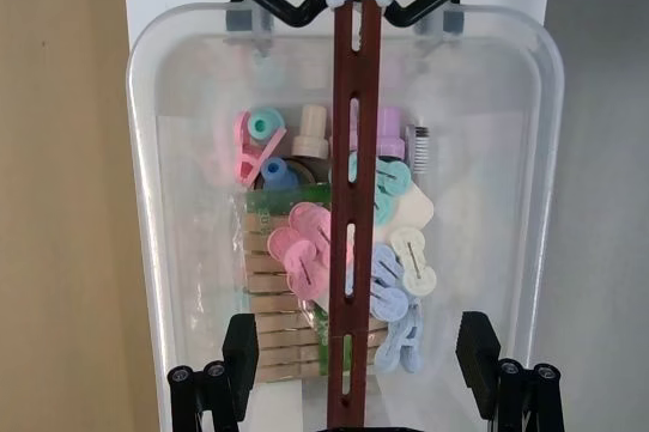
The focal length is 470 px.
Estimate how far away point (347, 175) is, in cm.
19.2
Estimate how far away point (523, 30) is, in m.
0.206
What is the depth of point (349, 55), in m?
0.175
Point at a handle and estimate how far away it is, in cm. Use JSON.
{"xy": [351, 207], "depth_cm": 19.5}
